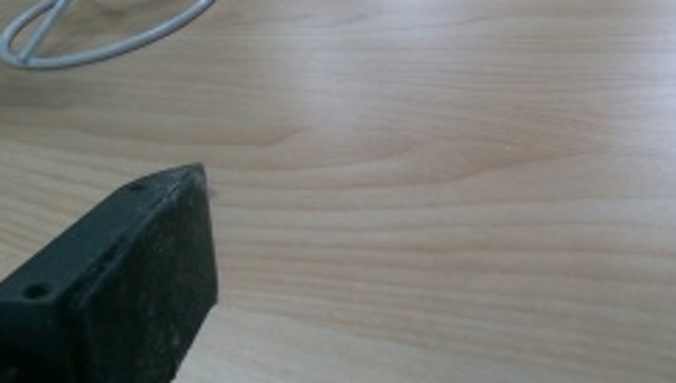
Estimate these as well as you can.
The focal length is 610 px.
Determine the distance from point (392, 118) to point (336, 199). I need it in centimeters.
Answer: Approximately 4.8 cm.
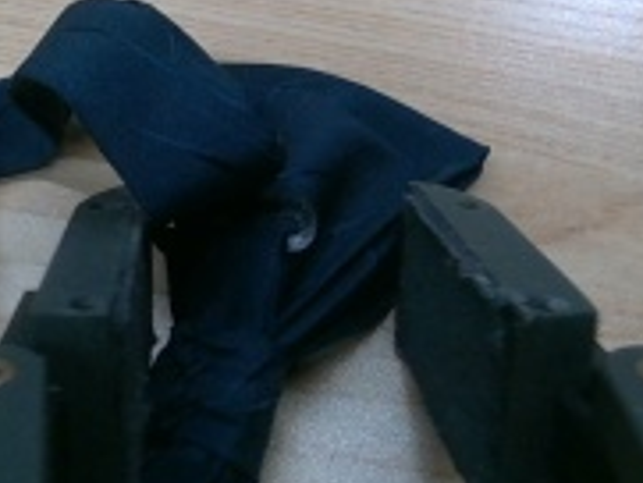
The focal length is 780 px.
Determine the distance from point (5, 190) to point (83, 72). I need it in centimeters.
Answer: Approximately 3.2 cm.
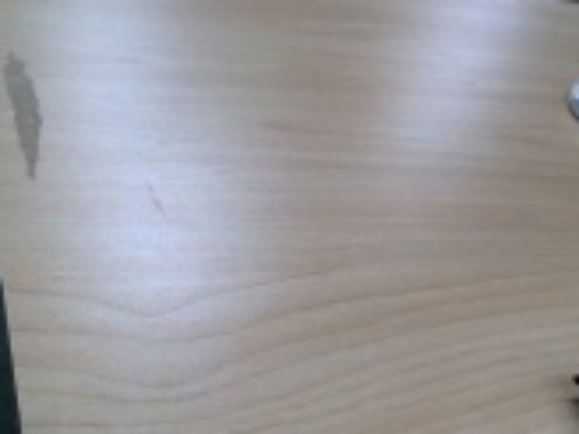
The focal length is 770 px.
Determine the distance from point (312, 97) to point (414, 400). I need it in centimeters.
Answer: Approximately 17.9 cm.
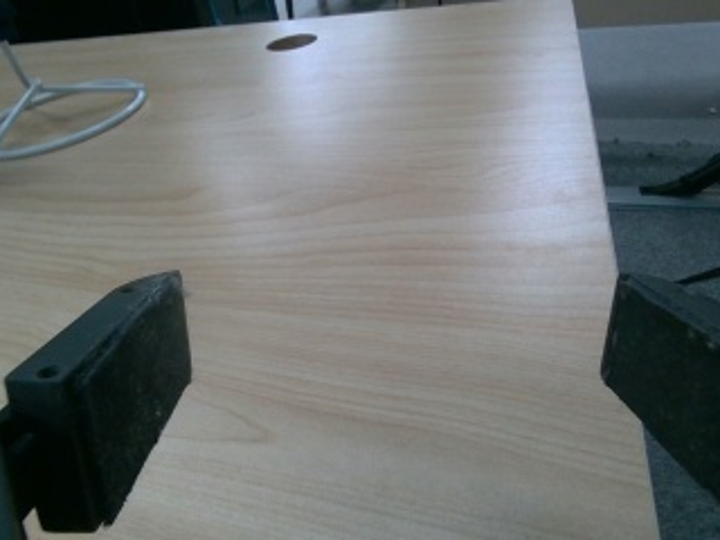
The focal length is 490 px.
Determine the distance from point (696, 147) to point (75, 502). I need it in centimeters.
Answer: Approximately 185.6 cm.
